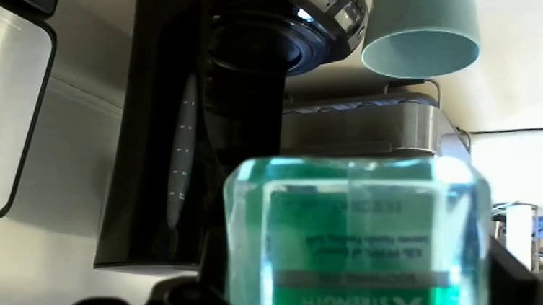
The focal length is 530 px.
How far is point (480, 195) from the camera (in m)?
0.135
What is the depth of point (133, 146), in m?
0.563
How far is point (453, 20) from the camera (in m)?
0.372
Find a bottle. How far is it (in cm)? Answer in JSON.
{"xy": [360, 232], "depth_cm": 13.1}
